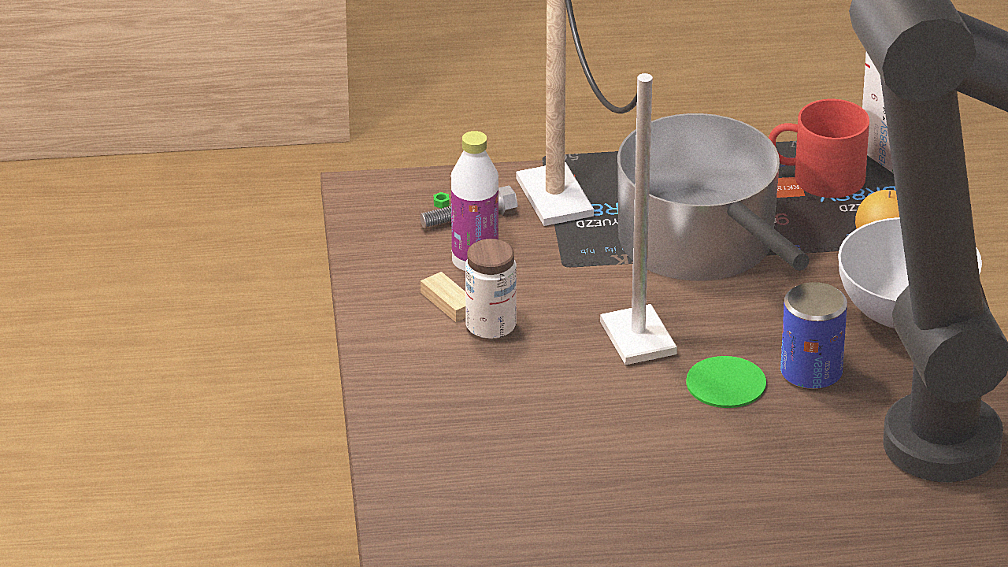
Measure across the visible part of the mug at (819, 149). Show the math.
Physical size ≈ 12.4 cm
Edge pixels: (819, 100), (819, 195)
Apparent size = 195 - 100 = 95 px
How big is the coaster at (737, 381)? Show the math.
Physical size ≈ 9.4 cm
Edge pixels: (687, 381), (765, 381)
Apparent size = 765 - 687 = 78 px
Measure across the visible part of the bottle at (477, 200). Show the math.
Physical size ≈ 5.7 cm
Edge pixels: (451, 200), (498, 200)
Apparent size = 498 - 451 = 47 px
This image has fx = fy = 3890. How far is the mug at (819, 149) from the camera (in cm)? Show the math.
Distance from the camera = focal length * physical size / apparent size = 3890 * 12.4 / 95 = 507.7 cm
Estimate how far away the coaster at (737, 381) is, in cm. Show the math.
Distance from the camera = focal length * physical size / apparent size = 3890 * 9.4 / 78 = 468.8 cm
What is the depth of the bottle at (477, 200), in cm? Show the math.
Distance from the camera = focal length * physical size / apparent size = 3890 * 5.7 / 47 = 471.8 cm
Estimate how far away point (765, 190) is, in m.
4.751
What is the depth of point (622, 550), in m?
4.381
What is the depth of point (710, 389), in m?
4.608
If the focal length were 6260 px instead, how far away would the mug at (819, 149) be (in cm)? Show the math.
Distance from the camera = focal length * physical size / apparent size = 6260 * 12.4 / 95 = 817.1 cm
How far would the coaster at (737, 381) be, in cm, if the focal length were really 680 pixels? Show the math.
Distance from the camera = focal length * physical size / apparent size = 680 * 9.4 / 78 = 81.9 cm
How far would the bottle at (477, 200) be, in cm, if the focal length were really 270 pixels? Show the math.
Distance from the camera = focal length * physical size / apparent size = 270 * 5.7 / 47 = 32.7 cm
